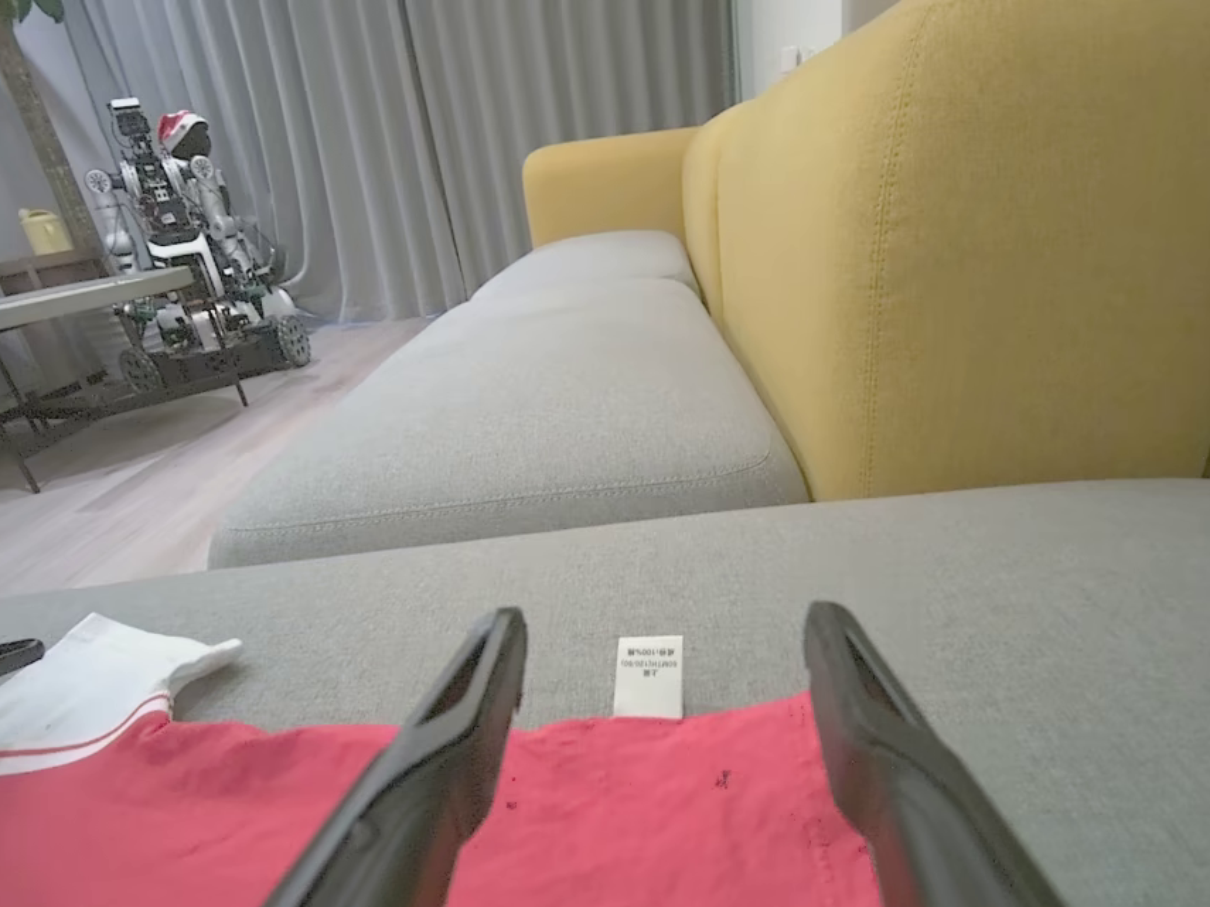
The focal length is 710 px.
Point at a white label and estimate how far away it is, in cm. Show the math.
Location: (648, 675)
Edge pixels: (648, 637), (648, 718)
Span in pixels = 718 - 637 = 81 px
Real span ≈ 3.3 cm
Depth = focal length × real span / span in pixels = 710 × 3.3 / 81 = 28.9 cm
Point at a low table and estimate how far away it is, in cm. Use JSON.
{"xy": [31, 303], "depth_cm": 175.0}
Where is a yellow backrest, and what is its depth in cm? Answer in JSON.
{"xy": [978, 255], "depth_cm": 47.9}
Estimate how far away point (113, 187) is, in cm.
235.2
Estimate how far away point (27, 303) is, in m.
1.77
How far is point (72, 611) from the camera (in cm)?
42.7
